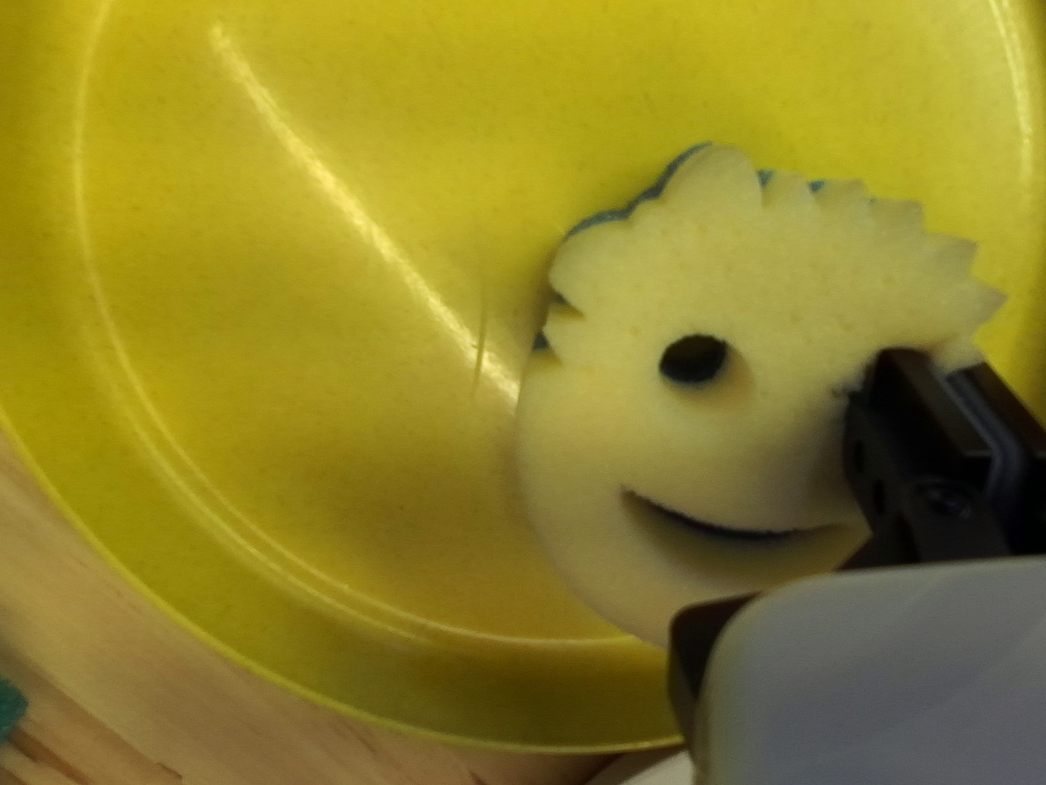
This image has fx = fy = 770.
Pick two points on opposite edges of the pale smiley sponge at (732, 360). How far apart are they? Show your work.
Real span ~ 10.1 cm
Opposite edges: (582, 598), (846, 181)
Span in the image = sqrt((846 - 582)**2 + (598 - 181)**2) = 494 px
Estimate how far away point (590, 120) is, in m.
0.166
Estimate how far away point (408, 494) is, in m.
0.196
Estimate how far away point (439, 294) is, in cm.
17.9
